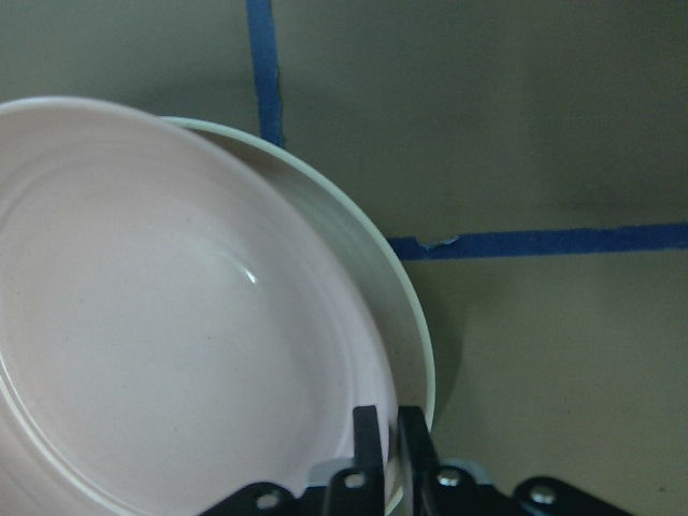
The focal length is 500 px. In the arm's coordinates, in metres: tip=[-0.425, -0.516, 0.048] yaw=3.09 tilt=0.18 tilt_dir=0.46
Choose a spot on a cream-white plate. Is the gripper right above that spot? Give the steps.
Cream-white plate: pixel (191, 352)
Spot straight below the gripper: (385, 438)
Gap right in the picture ≈ -0.081 m
Gap up in the picture ≈ 0.014 m
Picture right, in the arm's axes = (cos(yaw), sin(yaw)) = (cos(3.09), sin(3.09)) = (-0.999, 0.052)
Picture up, in the arm's axes = (-sin(yaw), cos(yaw)) = (-0.052, -0.999)
Move = gap right * picture right + gap up * picture up = -0.081 * (-0.999, 0.052) + 0.014 * (-0.052, -0.999) = (0.080, -0.018) m
New position = tip + move = (-0.425, -0.516) + (0.080, -0.018) = (-0.345, -0.534) m
Length of the move = sqrt(0.080^2 + (-0.018)^2) = 0.082 m
Lined up (within 0.02 m)? 0.082 >= 0.02, so no
